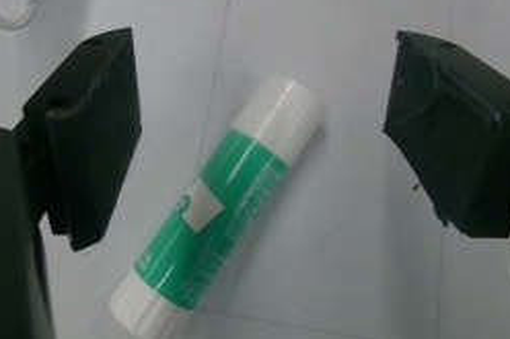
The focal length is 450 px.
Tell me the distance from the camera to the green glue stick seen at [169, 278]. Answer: 5.5 inches
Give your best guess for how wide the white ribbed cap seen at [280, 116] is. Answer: 0.9 inches
